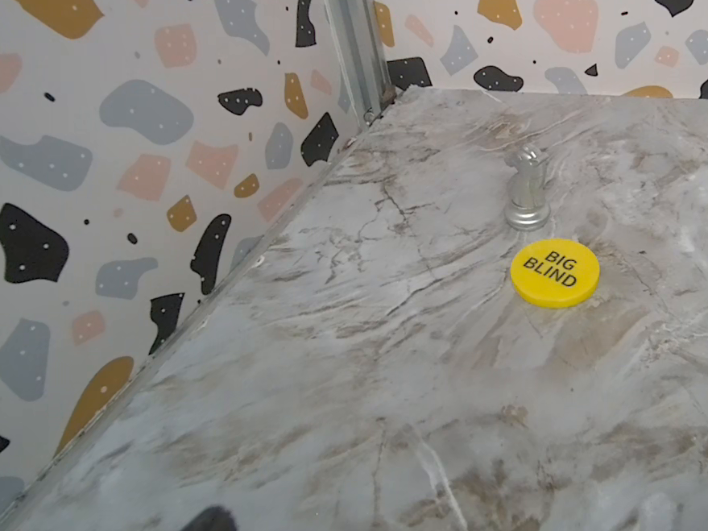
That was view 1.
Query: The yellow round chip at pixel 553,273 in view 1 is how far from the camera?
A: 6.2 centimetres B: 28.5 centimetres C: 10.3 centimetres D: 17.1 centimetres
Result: B
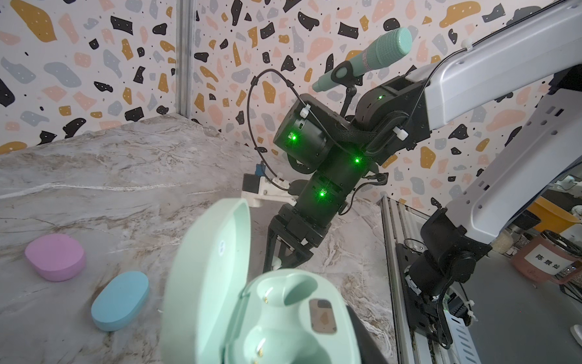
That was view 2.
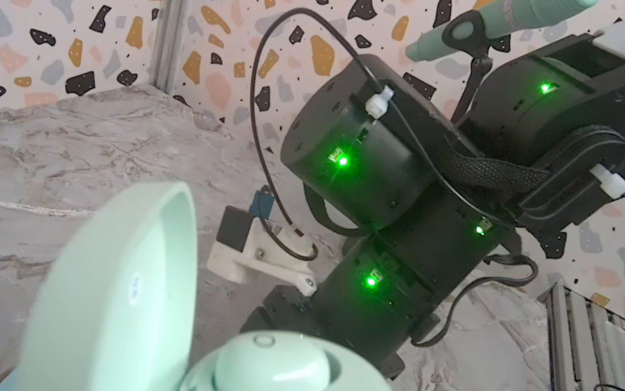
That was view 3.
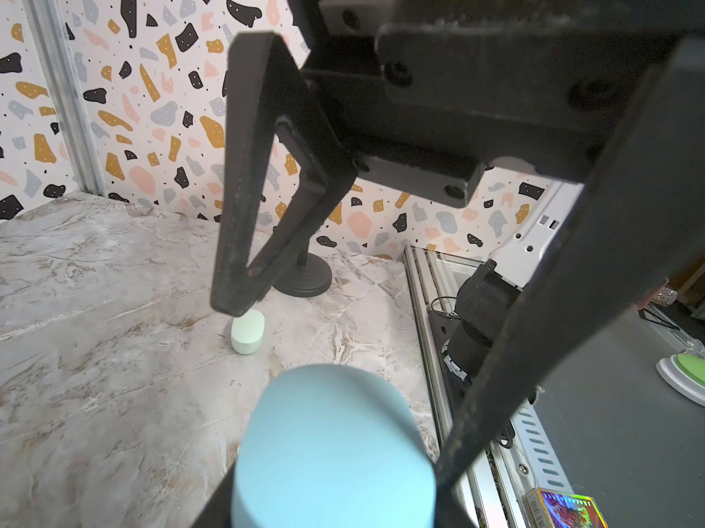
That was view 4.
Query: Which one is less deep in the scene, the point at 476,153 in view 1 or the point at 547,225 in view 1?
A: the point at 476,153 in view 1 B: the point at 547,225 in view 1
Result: B
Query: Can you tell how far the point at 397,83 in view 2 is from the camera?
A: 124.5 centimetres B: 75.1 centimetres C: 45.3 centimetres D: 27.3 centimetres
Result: D
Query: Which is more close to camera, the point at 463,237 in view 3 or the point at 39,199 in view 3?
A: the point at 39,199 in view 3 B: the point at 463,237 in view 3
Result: B
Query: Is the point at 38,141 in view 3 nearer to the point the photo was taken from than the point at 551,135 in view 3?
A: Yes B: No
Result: B
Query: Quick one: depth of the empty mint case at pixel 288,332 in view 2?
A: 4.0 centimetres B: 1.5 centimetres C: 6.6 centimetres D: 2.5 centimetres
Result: C
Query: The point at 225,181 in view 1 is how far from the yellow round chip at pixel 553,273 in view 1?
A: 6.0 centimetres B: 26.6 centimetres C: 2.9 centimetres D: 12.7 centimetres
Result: B
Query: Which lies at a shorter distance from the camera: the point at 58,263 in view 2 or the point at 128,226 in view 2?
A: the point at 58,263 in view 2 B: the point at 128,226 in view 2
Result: A
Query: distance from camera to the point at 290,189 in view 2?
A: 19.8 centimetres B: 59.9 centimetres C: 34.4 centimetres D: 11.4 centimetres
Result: C
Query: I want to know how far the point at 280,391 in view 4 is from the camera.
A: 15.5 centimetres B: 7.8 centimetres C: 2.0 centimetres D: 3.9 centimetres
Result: B
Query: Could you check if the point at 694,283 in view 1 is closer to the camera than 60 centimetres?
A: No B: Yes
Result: B
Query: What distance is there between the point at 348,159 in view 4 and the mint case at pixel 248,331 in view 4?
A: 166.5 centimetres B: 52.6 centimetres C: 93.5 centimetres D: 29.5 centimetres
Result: D
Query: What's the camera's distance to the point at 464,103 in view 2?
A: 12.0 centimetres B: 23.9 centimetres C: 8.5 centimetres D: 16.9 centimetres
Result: B
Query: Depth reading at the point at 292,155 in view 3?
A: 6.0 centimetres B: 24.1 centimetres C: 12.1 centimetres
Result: B
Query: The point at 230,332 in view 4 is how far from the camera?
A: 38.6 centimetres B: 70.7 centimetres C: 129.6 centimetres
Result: A
